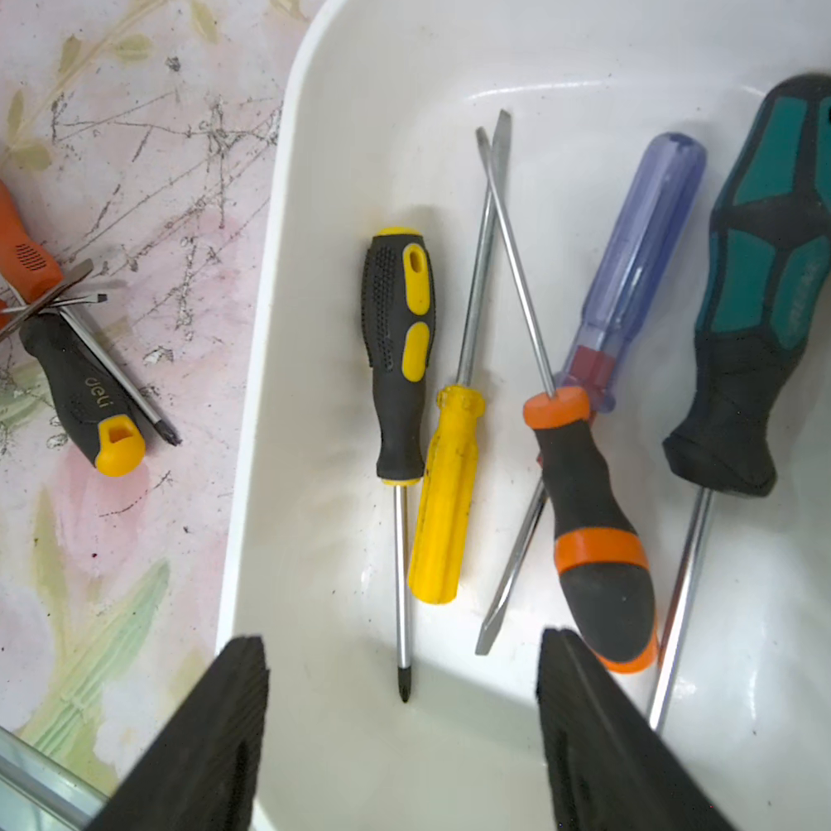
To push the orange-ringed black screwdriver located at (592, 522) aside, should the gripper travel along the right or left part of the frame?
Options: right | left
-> right
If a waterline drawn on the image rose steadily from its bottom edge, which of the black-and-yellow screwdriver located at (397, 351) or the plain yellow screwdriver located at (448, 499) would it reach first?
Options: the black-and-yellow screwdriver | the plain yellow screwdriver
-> the plain yellow screwdriver
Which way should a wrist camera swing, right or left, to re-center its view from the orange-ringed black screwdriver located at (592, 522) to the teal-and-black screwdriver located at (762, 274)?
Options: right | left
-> right
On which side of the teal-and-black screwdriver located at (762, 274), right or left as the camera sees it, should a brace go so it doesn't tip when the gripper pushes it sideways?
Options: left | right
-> right
